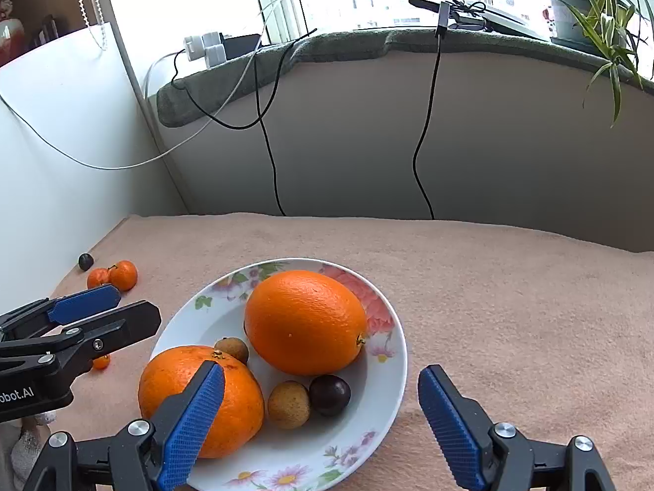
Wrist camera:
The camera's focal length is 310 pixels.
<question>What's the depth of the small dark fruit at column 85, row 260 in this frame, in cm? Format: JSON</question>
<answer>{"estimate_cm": 38.4}</answer>
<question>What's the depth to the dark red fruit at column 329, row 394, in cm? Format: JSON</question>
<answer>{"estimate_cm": 16.5}</answer>
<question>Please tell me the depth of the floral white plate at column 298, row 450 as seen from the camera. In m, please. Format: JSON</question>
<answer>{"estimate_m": 0.154}</answer>
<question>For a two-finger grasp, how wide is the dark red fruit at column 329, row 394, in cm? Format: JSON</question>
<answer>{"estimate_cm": 2.4}</answer>
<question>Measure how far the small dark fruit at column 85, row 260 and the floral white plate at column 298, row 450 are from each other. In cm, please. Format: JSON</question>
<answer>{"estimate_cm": 45.0}</answer>
